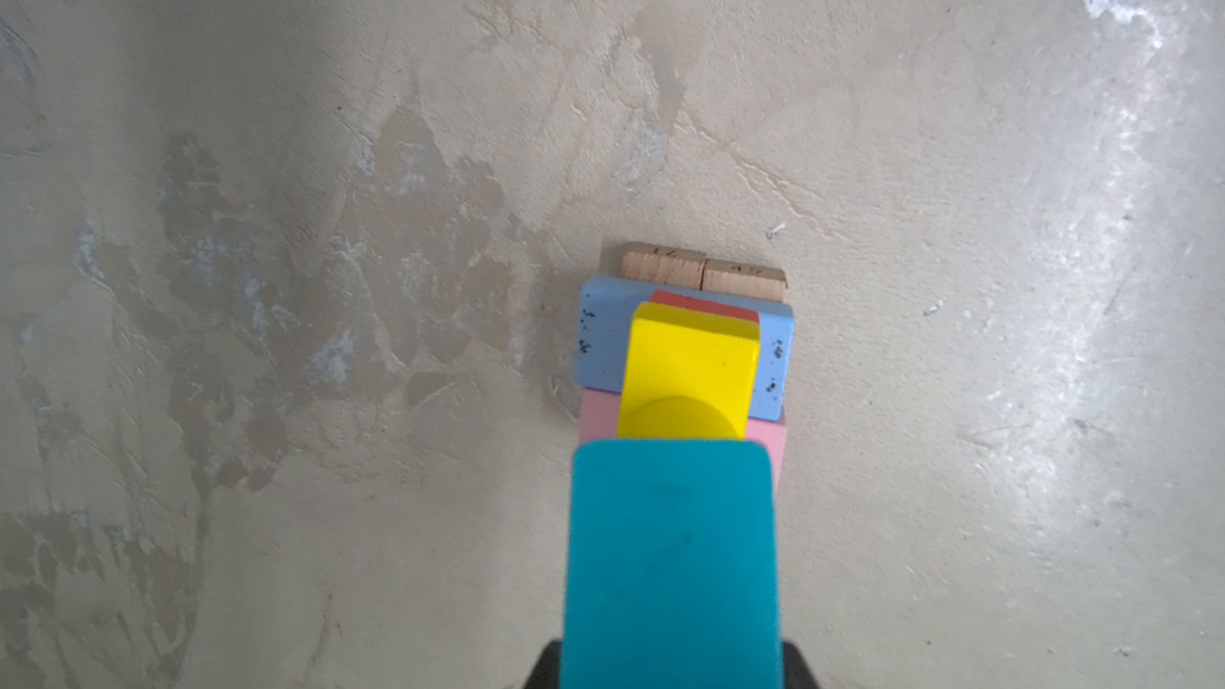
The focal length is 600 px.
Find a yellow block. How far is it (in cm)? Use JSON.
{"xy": [689, 350], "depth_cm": 13.8}
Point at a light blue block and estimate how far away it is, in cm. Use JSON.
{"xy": [671, 625], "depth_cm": 8.3}
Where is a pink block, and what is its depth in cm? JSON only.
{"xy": [600, 406], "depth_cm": 17.6}
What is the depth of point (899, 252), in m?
0.185
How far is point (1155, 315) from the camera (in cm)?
17.8
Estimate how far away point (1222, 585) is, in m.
0.192
